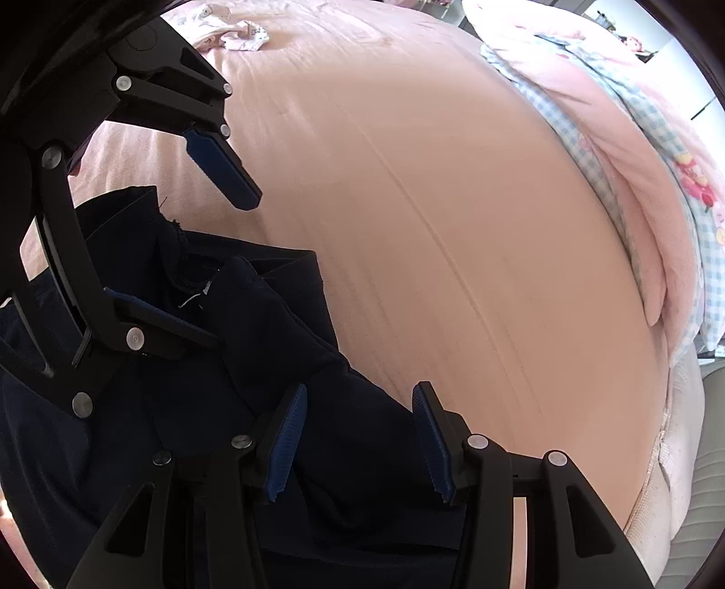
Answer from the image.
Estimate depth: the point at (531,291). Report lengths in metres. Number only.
0.218
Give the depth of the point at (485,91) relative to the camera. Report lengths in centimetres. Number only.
34.1
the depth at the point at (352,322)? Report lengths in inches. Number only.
6.5
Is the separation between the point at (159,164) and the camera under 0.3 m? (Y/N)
Y
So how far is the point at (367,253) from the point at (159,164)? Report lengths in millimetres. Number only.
192
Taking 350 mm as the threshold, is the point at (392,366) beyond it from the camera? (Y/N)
N
